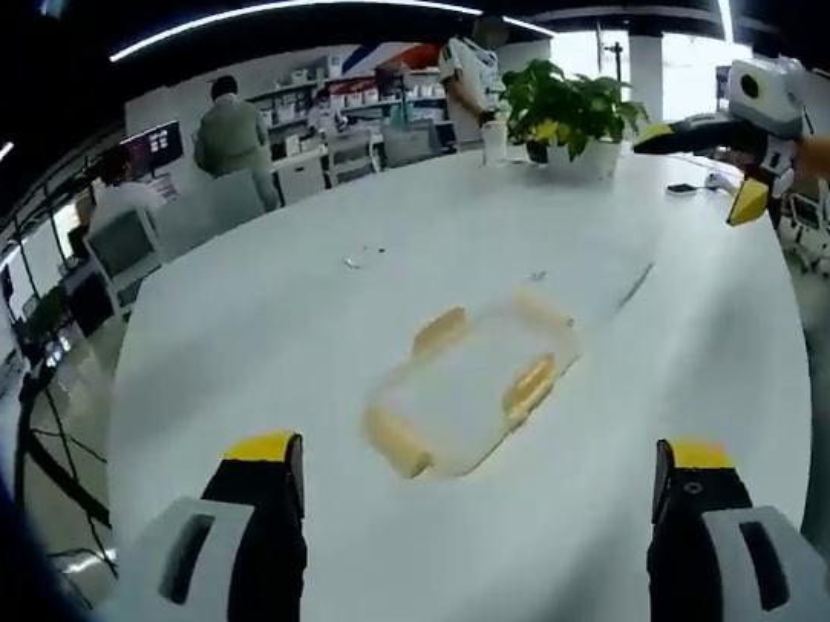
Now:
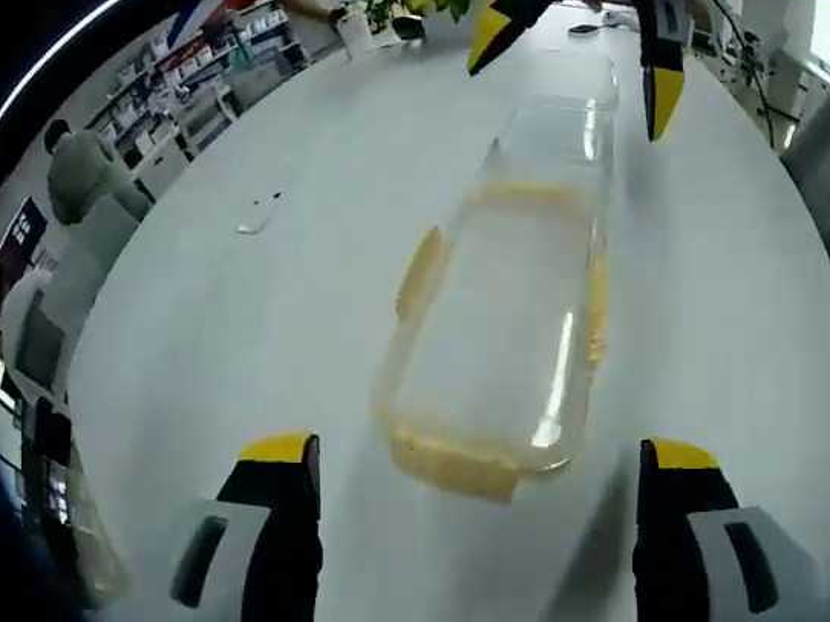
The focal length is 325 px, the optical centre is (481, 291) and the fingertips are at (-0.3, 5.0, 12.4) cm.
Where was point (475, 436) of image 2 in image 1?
[422, 438]
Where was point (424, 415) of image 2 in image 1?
[400, 414]
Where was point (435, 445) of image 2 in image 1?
[396, 432]
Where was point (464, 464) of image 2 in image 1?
[410, 453]
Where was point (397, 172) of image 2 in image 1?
[468, 269]
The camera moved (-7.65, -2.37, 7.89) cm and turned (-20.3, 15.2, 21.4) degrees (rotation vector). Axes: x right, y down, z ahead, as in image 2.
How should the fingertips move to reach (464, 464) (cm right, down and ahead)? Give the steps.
In image 1: (410, 453)
Lens distortion: noticeable, but triangulation still works here
Without the rotation = (410, 453) rotated by (20.3, -15.2, -21.4) degrees = (371, 363)
Shift in y = 363 - 464 = -101 px
Pixels from centre = 363 - 291 = 72 px
Depth = (focal length * move down - pixels from centre * move ahead) / shift = (325 * (-2.37) - 72 * 7.89) / (-101) = (-770.25 - 568.08) / (-101) = -1338.33 / (-101) = 13.3 cm
Right of the camera ≈ -0.7 cm
Down from the camera ≈ 7.9 cm
Offset = (right, down, depth) - fingertips = (-0.7, 7.9, 13.3) - (-0.3, 5.0, 12.4) = (-0.4, 2.9, 0.9) cm
Between the fingers? no
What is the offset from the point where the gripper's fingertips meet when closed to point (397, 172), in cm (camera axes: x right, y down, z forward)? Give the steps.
In image 1: (468, 269)
Lens distortion: too large to triangulate
Estimated depth ≈ 28.4 cm
Right of the camera ≈ -7.9 cm
Down from the camera ≈ -11.1 cm
Offset = (right, down, depth) - fingertips = (-7.9, -11.1, 28.4) - (-0.3, 5.0, 12.4) = (-7.6, -16.1, 16.0) cm
Between the fingers? no
